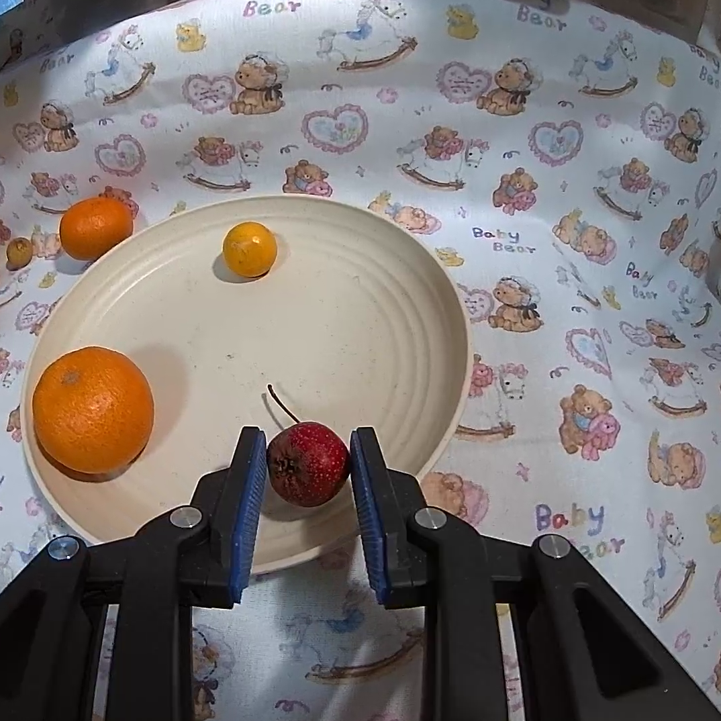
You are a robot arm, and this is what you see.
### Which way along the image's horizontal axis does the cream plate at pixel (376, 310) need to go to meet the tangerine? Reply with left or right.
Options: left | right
left

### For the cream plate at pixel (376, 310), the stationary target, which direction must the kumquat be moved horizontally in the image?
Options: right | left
right

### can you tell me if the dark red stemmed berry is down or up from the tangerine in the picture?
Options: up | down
down

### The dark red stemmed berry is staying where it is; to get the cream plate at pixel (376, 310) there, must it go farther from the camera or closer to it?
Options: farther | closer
closer

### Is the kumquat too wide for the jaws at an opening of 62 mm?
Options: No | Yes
No

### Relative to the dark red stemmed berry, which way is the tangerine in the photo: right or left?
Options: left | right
left

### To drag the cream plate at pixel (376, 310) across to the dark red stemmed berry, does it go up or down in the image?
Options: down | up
down

